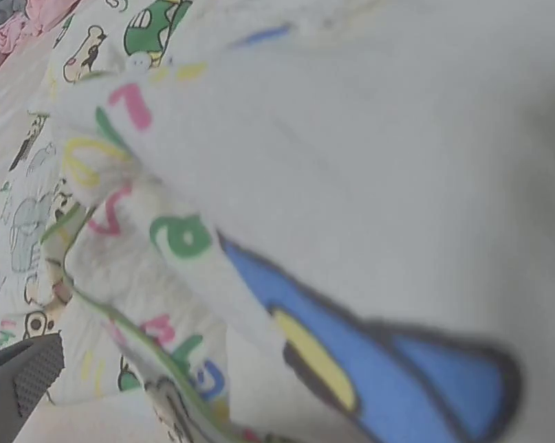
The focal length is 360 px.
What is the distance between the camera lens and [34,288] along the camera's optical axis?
0.518ft

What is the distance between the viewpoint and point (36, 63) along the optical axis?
13.63 inches

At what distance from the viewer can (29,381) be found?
71 mm

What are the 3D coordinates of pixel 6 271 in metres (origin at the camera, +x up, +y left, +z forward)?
(-0.035, 0.155, 0.173)

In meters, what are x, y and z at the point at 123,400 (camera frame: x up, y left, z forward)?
(-0.068, 0.054, 0.119)

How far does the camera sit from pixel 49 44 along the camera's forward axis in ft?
1.172

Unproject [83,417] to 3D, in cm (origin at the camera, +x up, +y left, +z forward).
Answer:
(-8.2, 7.4, 12.3)

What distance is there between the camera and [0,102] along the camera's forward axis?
372mm

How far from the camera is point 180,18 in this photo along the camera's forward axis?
6.89 inches

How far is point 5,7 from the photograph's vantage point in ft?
1.375

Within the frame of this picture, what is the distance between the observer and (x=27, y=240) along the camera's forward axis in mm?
172

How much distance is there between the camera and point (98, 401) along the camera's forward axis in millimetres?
123
